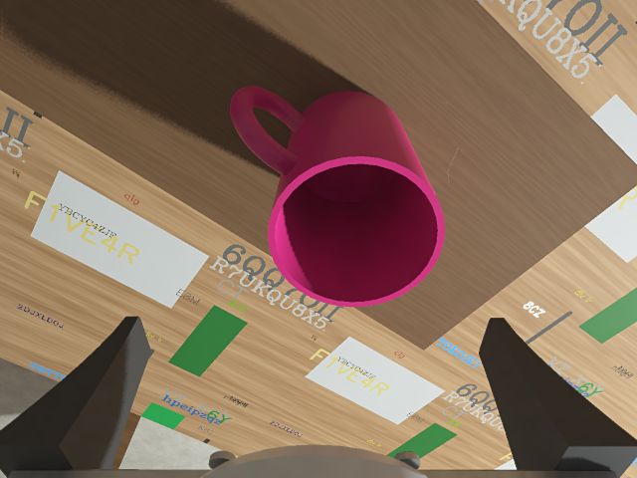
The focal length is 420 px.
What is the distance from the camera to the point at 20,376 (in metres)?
1.626

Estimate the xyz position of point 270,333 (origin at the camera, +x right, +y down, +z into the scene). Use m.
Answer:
(-0.041, 0.080, 0.355)

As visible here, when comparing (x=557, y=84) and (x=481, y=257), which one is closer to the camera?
(x=557, y=84)

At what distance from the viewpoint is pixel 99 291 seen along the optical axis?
13.17 inches

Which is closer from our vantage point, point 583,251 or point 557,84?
point 557,84

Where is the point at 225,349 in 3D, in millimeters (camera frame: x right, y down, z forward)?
(-81, 96, 366)

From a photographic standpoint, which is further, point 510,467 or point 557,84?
point 510,467

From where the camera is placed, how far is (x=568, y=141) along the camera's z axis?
10.27 inches

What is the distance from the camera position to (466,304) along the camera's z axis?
33.2 centimetres

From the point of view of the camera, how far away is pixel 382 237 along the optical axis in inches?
9.19

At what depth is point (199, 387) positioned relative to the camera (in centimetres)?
39.4

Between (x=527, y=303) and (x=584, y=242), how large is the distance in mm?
63

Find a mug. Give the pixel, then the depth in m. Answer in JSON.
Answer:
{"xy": [347, 207], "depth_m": 0.276}

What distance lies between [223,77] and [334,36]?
0.068 m

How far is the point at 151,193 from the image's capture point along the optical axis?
0.287 m

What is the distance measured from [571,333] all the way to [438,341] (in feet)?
0.356

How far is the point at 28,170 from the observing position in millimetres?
280

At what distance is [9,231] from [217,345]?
0.179 meters
